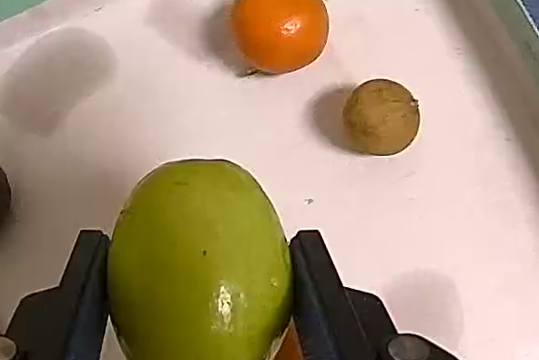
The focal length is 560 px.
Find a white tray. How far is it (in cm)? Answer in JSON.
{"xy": [497, 239], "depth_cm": 15.9}
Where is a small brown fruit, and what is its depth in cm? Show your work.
Location: (381, 111)
Edge pixels: (381, 78), (381, 154)
Span in pixels = 154 - 78 = 76 px
Real span: about 2.4 cm
Distance from the camera = focal length * real span / span in pixels = 560 * 2.4 / 76 = 17.7 cm
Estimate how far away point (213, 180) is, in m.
0.108
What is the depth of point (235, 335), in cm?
9.5
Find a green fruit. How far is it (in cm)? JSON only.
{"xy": [198, 272], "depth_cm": 9.7}
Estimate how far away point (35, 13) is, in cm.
24.4
